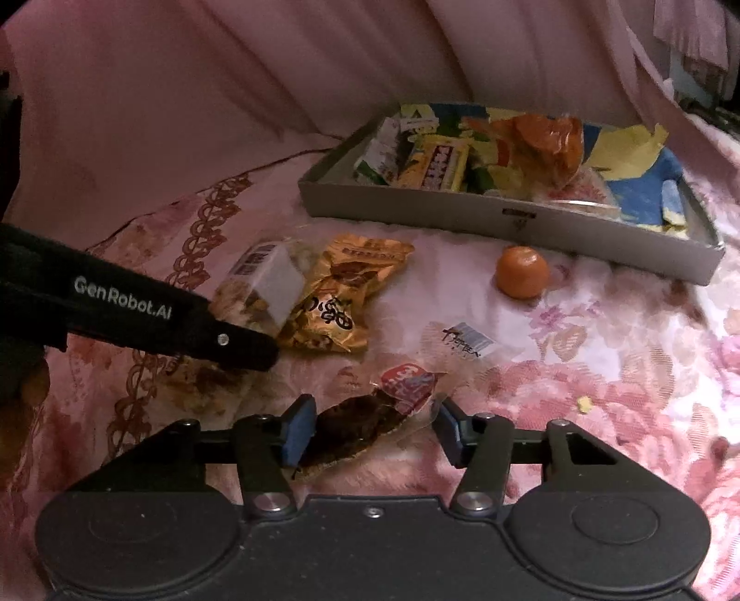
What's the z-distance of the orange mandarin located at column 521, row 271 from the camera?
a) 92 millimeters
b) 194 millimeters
b
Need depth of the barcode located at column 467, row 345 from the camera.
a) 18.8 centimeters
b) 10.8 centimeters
a
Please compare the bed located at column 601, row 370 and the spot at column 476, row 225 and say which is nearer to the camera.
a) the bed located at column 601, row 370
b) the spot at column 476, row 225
a
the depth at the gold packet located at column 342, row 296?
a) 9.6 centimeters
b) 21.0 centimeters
b
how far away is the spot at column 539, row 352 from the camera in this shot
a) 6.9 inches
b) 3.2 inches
a
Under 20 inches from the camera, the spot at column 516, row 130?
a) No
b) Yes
b
